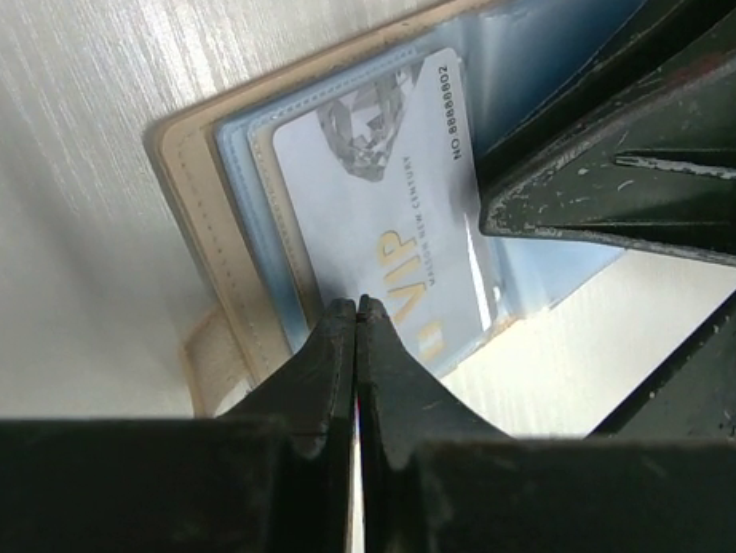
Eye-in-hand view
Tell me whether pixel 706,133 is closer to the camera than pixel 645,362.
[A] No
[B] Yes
B
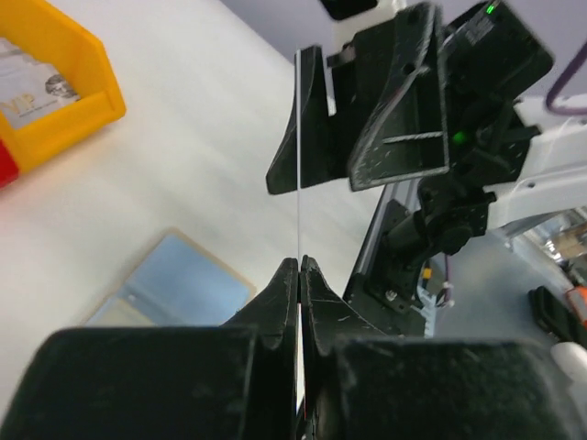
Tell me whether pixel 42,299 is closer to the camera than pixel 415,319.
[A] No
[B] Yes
B
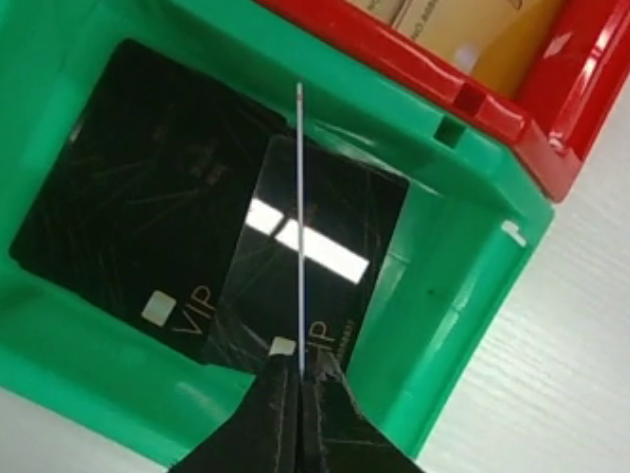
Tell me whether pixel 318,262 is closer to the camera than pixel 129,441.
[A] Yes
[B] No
B
